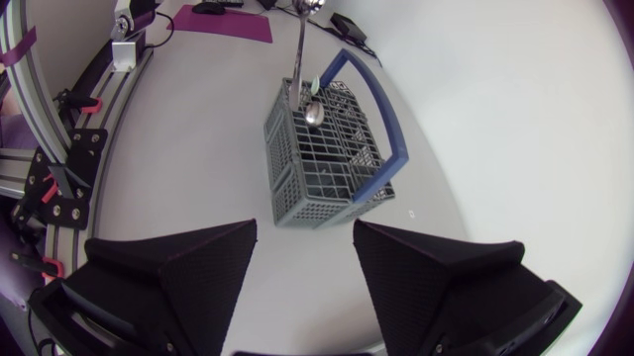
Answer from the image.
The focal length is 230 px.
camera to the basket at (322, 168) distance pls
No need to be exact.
281 mm.

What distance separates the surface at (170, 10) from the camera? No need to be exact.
541 mm.

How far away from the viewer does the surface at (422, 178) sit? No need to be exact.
594 mm.

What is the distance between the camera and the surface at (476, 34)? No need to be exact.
514 mm.

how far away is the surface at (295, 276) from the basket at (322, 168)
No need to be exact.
167 mm.

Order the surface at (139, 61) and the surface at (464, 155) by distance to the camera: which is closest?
The surface at (139, 61).

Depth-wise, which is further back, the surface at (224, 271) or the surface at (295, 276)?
The surface at (295, 276).

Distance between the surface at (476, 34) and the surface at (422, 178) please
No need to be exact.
566 mm.

